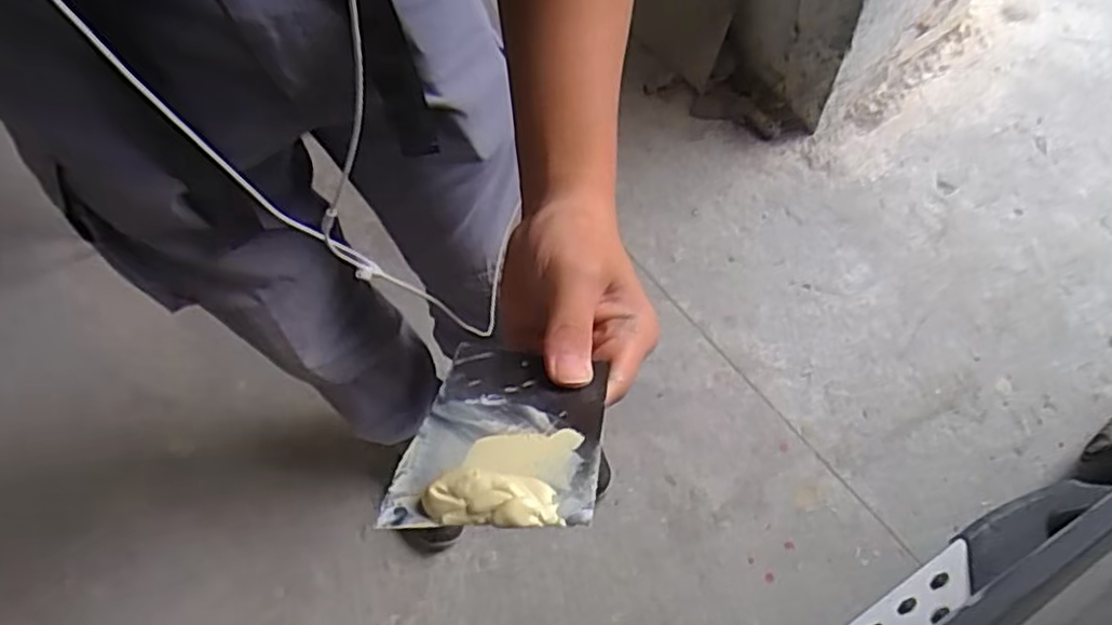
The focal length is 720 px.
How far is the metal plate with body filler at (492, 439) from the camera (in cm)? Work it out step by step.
Opposite edges: (393, 474), (607, 474)
Actual span ≈ 8.7 cm
Span in pixels = 607 - 393 = 214 px
Distance from the camera = focal length × actual span / span in pixels = 720 × 8.7 / 214 = 29.3 cm
